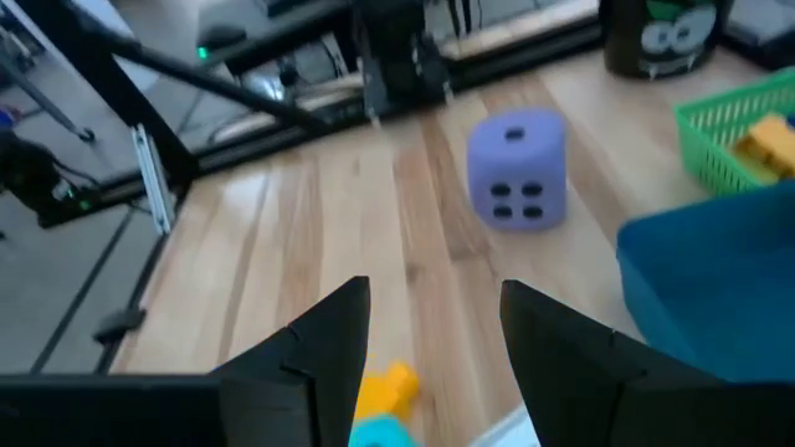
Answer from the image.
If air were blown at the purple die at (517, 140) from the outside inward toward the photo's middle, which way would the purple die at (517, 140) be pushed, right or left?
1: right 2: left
2
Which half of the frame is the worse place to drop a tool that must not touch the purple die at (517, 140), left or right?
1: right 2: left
1
